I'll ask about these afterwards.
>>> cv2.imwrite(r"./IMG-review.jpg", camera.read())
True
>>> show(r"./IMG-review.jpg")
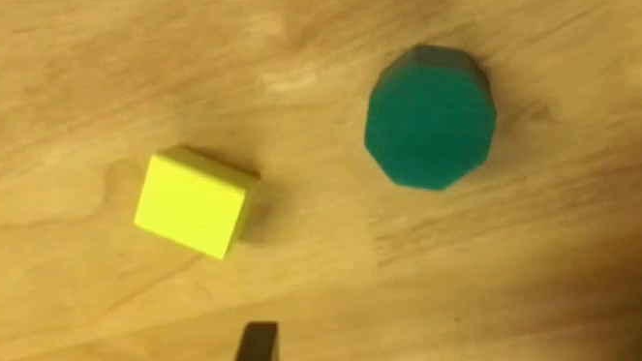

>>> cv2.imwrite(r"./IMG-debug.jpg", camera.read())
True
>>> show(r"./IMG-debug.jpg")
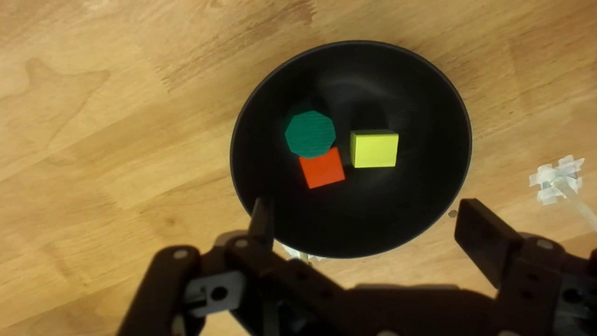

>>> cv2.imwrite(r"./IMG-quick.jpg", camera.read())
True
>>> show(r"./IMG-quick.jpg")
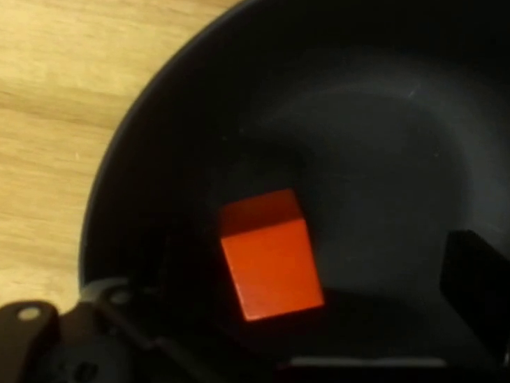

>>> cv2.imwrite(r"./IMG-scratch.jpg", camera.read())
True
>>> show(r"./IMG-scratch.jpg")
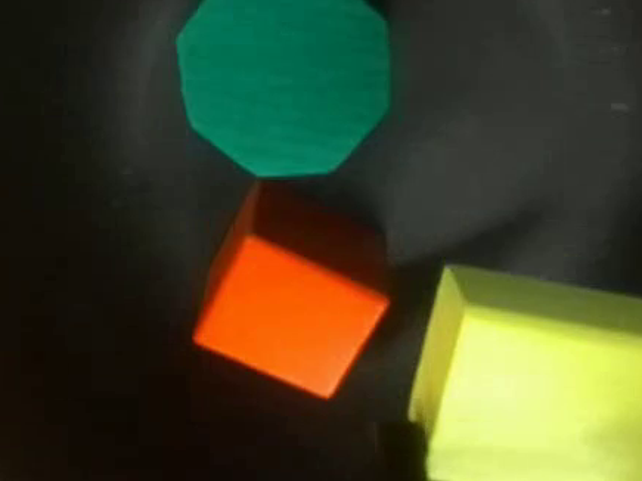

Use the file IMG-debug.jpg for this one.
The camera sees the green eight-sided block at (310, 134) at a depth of 26.2 centimeters.
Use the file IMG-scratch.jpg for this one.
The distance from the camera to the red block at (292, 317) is 22.1 centimeters.
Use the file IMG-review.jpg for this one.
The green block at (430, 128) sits 20.9 centimeters from the camera.
